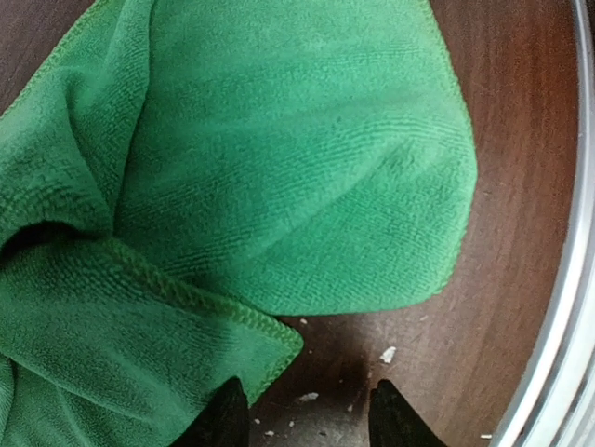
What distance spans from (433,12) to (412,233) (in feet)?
0.322

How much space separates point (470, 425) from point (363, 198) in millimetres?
104

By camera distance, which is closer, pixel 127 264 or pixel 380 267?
pixel 127 264

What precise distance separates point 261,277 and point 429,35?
0.356 ft

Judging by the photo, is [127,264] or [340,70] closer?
[127,264]

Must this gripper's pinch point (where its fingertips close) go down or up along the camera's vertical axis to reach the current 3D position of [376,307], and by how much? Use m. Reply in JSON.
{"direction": "up", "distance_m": 0.031}

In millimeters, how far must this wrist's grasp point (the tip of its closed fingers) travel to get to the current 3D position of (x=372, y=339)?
29

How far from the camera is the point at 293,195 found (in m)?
0.081

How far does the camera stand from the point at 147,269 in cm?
7.0

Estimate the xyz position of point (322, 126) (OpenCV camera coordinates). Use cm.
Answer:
(0.5, -2.9, 8.2)

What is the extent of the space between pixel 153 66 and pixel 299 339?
0.368ft

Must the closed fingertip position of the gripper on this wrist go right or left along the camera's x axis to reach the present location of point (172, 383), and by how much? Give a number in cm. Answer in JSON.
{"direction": "left", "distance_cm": 4.4}

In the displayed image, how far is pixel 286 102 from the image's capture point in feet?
0.312

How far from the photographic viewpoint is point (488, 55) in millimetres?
103

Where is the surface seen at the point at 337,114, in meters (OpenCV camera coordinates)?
(0.009, -0.034, 0.084)

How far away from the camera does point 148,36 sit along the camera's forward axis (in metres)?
0.087

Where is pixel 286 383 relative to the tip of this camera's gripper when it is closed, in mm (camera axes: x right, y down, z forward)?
(-8, 0, 9)

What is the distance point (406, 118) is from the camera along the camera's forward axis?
8.2 cm

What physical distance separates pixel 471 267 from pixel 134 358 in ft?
0.388

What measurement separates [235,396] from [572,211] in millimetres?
149

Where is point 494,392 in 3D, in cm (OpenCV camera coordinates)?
(7.8, 6.5, 10.1)

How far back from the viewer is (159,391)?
0.288 ft

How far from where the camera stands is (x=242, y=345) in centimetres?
8.9

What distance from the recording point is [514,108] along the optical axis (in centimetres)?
10.3
